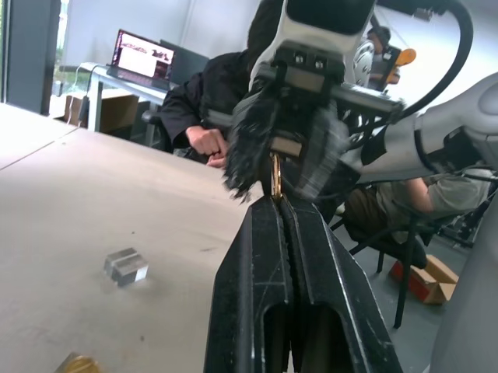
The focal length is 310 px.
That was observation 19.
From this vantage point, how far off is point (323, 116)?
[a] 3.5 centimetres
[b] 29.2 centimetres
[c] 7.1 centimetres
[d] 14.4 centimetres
[d] 14.4 centimetres

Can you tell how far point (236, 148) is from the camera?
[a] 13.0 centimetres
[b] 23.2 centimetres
[a] 13.0 centimetres

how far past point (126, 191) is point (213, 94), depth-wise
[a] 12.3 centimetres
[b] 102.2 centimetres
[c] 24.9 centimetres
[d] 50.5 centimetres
[d] 50.5 centimetres

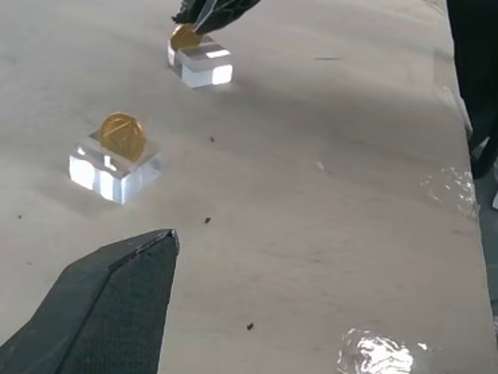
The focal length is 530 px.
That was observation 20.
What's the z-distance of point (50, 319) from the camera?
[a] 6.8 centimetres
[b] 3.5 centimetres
[a] 6.8 centimetres

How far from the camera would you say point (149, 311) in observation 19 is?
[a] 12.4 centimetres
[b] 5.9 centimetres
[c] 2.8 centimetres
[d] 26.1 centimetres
[d] 26.1 centimetres

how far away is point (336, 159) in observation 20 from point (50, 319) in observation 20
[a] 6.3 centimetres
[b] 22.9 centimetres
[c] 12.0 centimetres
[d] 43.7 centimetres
[b] 22.9 centimetres

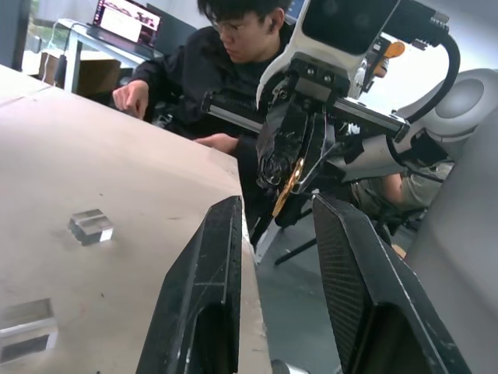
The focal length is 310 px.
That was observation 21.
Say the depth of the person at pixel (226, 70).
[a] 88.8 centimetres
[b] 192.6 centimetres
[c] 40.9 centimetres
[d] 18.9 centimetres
[a] 88.8 centimetres

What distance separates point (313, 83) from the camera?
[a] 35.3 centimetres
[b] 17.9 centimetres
[b] 17.9 centimetres

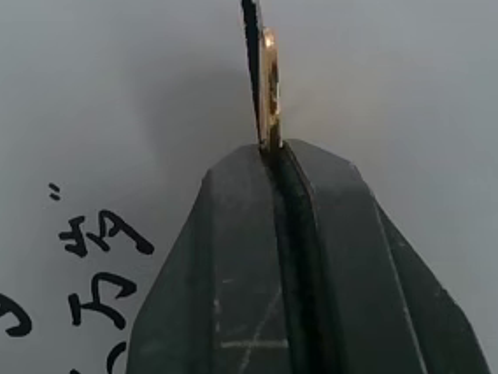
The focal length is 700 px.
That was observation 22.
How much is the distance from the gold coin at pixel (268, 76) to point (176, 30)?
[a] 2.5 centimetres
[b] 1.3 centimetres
[a] 2.5 centimetres

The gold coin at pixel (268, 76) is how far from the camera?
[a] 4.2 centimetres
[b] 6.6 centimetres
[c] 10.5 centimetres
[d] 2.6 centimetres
[c] 10.5 centimetres

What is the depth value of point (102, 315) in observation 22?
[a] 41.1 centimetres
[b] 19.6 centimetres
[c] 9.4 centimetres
[c] 9.4 centimetres

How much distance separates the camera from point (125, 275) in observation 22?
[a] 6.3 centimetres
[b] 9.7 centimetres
[b] 9.7 centimetres

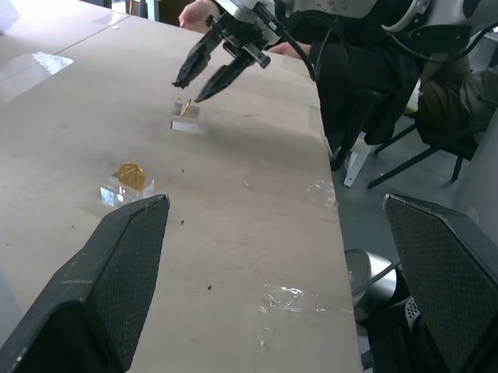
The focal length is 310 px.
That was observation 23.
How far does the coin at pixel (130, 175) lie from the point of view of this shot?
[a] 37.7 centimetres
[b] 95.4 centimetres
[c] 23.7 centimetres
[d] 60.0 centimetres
[c] 23.7 centimetres

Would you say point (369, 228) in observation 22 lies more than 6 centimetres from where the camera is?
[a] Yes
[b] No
[a] Yes

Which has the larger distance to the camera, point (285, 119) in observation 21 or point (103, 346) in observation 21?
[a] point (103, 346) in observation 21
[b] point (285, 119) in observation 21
[a] point (103, 346) in observation 21

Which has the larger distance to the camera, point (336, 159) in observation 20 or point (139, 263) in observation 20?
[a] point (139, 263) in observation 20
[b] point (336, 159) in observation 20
[b] point (336, 159) in observation 20

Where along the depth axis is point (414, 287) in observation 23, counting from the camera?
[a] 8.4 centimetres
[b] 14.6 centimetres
[a] 8.4 centimetres

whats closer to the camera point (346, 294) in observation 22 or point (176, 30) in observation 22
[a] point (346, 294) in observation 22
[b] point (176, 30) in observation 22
[a] point (346, 294) in observation 22

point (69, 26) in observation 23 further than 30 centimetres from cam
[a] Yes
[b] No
[a] Yes

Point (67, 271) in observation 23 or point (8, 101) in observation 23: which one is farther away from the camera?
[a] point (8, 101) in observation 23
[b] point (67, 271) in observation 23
[a] point (8, 101) in observation 23

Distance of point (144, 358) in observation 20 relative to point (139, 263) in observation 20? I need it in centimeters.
1.5 centimetres

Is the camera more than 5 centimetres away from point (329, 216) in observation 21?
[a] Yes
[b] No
[a] Yes

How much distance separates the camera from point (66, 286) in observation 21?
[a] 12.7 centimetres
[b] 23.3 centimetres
[b] 23.3 centimetres

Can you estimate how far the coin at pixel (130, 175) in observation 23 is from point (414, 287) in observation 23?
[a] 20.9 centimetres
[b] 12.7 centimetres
[a] 20.9 centimetres

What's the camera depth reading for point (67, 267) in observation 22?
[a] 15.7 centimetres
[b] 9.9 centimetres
[b] 9.9 centimetres

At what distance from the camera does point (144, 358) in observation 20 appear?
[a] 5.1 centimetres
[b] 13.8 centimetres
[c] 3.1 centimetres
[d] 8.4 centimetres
[d] 8.4 centimetres

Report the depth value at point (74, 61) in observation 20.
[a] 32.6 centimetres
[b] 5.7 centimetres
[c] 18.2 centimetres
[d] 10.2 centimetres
[a] 32.6 centimetres

